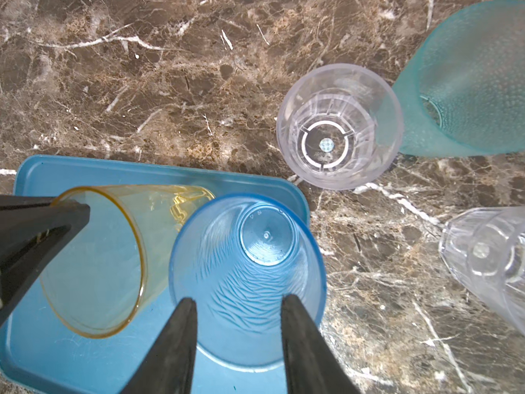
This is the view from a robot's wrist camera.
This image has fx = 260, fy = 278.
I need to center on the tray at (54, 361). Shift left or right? I'd say left.
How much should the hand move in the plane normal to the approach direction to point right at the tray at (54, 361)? Go 230 millimeters to the left and 261 millimeters down.
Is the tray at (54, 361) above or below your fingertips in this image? The tray at (54, 361) appears below the fingertips in the image.
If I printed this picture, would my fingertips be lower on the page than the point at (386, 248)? Yes.
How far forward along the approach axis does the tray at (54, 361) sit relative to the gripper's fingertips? Roughly 121 millimeters ahead of the tips.
